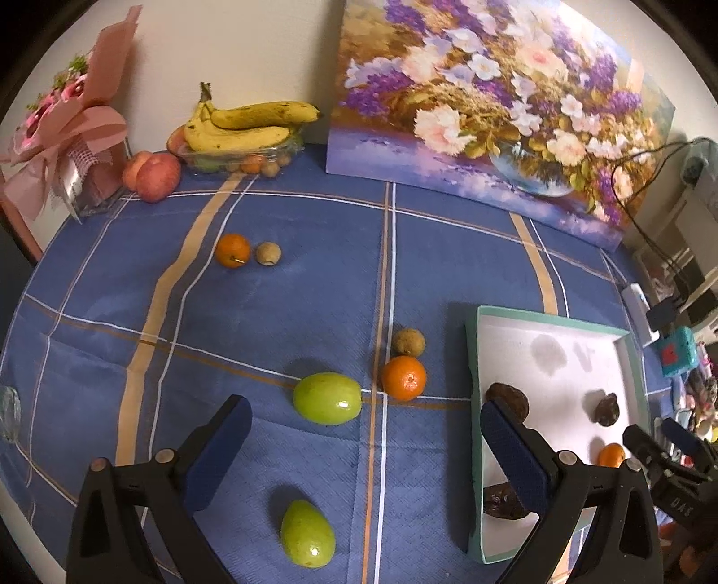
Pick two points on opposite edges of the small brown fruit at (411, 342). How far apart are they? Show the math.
Physical span ≈ 2.9 cm
Endpoints: (391, 339), (425, 345)
Apparent span = sqrt((425 - 391)^2 + (345 - 339)^2) = 35 px
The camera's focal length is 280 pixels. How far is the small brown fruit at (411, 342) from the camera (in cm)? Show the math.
Distance from the camera = focal length * physical span / apparent span = 280 * 2.9 / 35 = 23.2 cm
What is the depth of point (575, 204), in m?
0.339
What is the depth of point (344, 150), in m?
0.330
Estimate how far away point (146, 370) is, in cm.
19.5
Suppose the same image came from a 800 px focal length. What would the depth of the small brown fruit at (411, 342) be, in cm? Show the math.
Distance from the camera = focal length * physical span / apparent span = 800 * 2.9 / 35 = 66.3 cm
